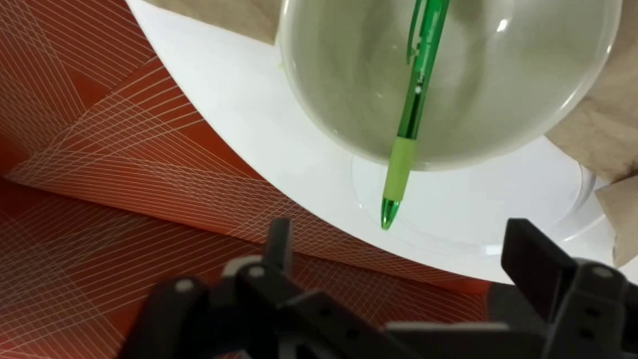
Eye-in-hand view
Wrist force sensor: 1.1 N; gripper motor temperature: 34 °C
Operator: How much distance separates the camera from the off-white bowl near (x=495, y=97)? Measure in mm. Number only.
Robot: 201
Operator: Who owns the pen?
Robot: Can't tell from the photo.
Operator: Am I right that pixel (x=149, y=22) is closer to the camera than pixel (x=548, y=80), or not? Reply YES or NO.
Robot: NO
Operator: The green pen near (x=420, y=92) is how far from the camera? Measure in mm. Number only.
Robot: 189
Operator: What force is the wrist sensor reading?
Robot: 1.1 N.
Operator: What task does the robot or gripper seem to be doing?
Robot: It seems to be either picking up a pen from a bowl or having just put it there.
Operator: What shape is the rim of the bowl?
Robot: Round.
